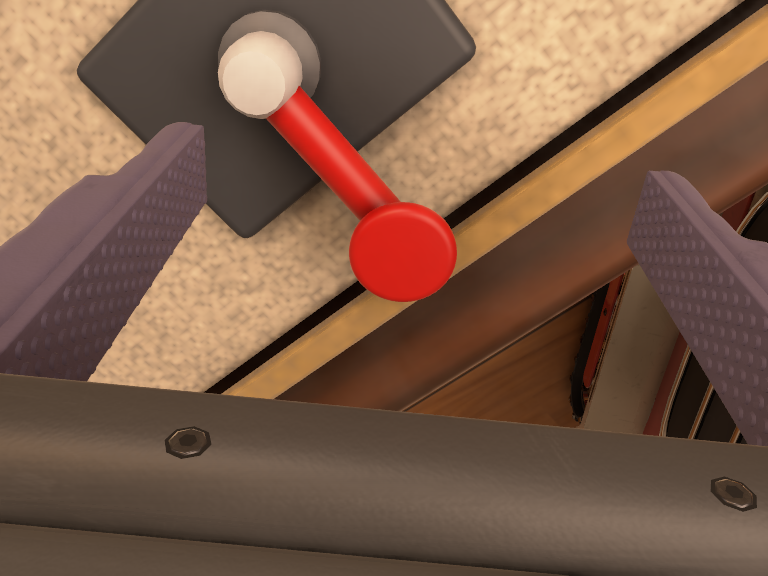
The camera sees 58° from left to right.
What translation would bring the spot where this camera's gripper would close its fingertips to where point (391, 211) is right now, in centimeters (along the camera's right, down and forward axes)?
(-0.9, 0.5, 2.6)

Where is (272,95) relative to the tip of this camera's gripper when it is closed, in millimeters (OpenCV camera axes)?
(-47, -31, 14)

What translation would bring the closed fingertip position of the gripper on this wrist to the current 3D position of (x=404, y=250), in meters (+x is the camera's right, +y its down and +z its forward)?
(-0.004, 0.018, 0.032)

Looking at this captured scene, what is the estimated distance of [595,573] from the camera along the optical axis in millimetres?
65

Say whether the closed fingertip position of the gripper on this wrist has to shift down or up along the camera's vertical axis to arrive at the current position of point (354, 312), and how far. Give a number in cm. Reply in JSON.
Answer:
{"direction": "down", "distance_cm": 4.1}

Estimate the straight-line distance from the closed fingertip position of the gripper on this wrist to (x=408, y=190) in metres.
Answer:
0.07

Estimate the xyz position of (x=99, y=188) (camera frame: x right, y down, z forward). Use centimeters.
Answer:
(-6.3, -2.2, 15.2)

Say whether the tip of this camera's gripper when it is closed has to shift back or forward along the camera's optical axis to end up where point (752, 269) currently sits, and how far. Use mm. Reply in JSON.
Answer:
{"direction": "back", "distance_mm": 59}

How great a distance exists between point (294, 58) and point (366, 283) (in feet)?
0.26

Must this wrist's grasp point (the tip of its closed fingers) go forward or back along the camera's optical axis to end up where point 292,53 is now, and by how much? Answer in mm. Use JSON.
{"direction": "forward", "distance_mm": 20}

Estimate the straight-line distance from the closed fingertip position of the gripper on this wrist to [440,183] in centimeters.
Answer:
6.8

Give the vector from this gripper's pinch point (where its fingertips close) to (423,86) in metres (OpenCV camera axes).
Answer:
(0.003, -0.042, 0.041)

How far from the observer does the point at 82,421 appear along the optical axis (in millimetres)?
74

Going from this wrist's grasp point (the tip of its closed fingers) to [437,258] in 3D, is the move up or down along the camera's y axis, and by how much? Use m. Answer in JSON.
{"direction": "down", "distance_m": 0.020}

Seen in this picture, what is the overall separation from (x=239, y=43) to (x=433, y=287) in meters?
0.10

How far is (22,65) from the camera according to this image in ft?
0.84

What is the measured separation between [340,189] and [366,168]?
0.01 metres

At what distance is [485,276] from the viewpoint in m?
0.30

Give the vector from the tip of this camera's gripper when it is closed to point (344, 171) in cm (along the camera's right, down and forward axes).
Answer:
(-2.5, -0.9, 2.9)

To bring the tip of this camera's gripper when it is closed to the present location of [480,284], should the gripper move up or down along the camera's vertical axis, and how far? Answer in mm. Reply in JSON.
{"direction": "down", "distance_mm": 29}
